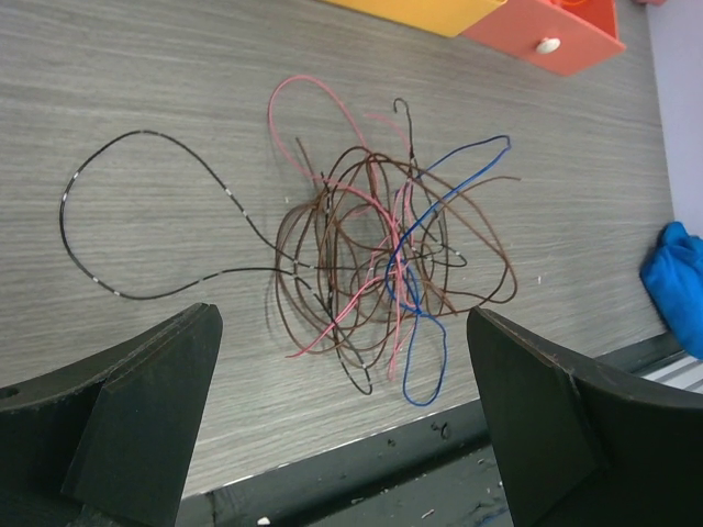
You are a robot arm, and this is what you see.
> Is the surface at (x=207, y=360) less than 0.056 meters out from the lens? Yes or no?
no
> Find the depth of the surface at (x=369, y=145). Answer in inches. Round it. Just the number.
13
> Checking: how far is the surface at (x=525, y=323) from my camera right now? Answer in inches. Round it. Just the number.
17
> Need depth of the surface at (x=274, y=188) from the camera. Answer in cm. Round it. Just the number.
29
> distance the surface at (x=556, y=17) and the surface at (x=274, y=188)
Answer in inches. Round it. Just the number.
12
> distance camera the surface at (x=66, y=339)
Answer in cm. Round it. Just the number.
22
